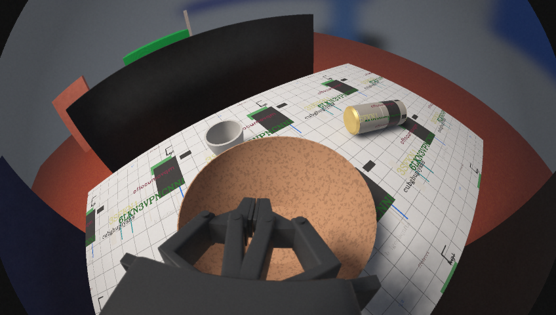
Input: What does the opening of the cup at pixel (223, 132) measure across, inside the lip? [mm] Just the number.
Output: 56
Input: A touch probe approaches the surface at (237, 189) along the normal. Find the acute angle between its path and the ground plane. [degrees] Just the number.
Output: 38
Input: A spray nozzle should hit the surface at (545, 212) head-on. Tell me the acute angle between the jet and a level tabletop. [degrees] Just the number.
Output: 0
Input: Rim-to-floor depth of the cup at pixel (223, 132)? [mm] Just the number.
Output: 48
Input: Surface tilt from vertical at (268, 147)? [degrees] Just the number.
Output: 27
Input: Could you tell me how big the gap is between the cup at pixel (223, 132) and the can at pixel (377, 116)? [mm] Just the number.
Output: 186
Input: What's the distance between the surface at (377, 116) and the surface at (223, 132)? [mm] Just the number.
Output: 275
